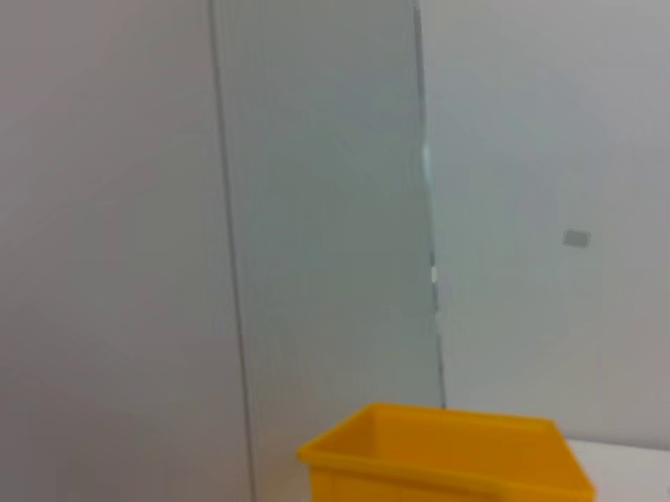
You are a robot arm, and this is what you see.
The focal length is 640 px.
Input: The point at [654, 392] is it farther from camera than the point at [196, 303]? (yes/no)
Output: Yes
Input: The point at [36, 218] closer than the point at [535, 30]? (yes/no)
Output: Yes
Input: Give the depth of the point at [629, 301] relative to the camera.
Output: Its depth is about 80.0cm.
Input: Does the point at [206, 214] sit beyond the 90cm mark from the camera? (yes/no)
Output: No
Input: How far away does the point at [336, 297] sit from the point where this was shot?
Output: The depth is 73.2cm.
